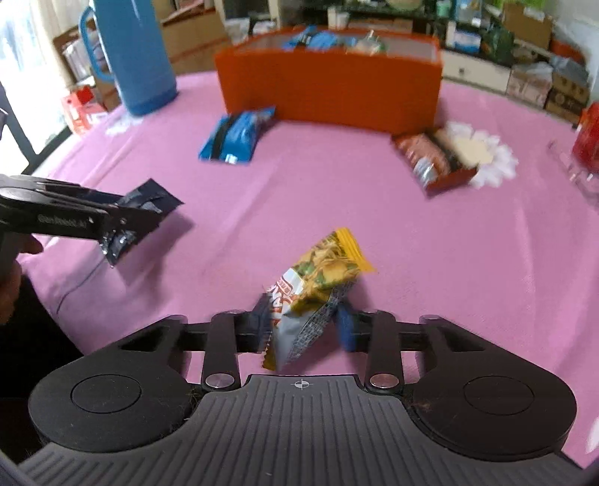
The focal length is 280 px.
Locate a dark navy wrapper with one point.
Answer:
(144,204)

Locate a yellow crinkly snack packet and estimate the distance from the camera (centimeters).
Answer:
(318,284), 11.5 centimeters

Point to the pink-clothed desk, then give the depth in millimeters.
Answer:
(411,243), 215 millimeters

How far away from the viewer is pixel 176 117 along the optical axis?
0.424 metres

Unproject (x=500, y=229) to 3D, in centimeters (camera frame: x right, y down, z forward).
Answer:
(18.1, -0.5, 21.4)

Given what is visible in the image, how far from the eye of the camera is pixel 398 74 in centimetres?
25.0

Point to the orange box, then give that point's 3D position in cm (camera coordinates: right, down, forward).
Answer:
[329, 89], at (2.8, -16.9, 29.5)

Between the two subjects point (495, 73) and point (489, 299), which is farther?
point (495, 73)

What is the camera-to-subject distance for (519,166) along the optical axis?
0.269 meters

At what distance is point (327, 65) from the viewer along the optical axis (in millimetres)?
271

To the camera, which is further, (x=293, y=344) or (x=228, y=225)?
(x=228, y=225)

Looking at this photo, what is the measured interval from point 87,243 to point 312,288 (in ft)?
0.948

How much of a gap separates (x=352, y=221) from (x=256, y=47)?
0.355 metres

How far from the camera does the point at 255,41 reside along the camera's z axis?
14.78 inches

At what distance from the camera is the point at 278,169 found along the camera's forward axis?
0.948 ft

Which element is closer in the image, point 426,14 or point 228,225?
point 228,225

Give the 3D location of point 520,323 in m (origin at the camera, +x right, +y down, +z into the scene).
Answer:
(0.164, 0.068, 0.158)

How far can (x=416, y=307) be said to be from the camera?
0.180 meters

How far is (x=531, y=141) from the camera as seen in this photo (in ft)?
1.009

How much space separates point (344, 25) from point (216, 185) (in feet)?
5.002

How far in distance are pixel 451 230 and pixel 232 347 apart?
8.29 inches
